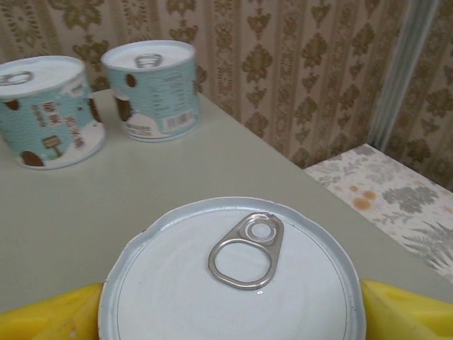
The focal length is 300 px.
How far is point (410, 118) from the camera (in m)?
0.802
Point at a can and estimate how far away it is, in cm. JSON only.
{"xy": [37, 99], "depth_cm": 20.3}
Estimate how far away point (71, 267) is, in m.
0.168
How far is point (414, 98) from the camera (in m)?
0.776
